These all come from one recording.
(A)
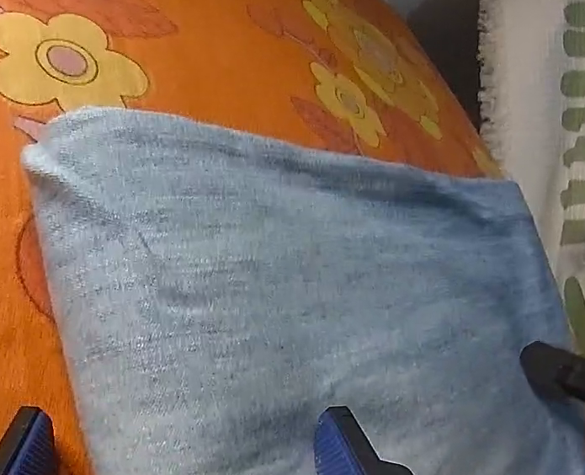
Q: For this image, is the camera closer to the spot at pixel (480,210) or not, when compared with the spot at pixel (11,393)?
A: No
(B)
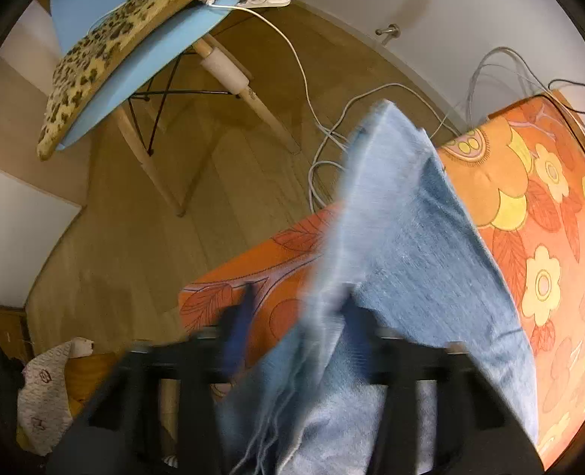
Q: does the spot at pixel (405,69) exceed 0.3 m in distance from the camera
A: Yes
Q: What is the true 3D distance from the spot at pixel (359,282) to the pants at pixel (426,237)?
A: ~0.048 m
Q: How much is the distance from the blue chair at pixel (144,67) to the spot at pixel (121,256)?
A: ~0.666 m
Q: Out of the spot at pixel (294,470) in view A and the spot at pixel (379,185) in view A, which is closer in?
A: The spot at pixel (294,470) in view A
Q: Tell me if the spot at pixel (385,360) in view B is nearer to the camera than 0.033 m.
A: No
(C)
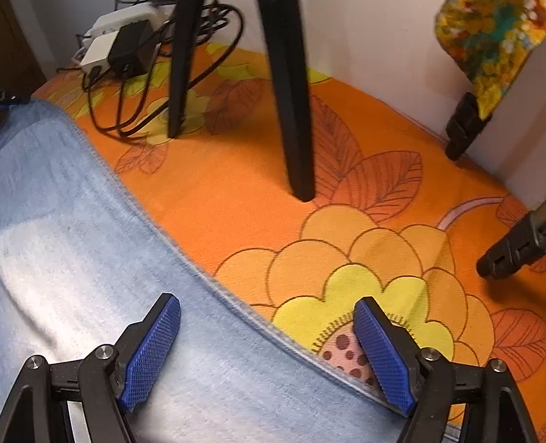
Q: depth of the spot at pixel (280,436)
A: ~0.089 m
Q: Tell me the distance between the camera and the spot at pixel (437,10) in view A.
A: ~0.654 m
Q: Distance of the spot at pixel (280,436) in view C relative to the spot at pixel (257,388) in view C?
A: ~0.026 m
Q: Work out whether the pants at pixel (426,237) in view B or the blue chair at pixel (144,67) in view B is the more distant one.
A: The blue chair
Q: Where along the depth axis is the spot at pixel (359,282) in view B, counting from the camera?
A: ~0.120 m
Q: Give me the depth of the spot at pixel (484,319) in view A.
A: ~0.190 m
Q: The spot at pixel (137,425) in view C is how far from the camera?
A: ~0.089 m
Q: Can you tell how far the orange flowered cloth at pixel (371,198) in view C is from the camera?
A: ~0.143 m
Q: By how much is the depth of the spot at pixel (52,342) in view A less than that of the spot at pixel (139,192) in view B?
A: 0.533 m
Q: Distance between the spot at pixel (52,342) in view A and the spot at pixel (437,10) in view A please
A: ~0.687 m
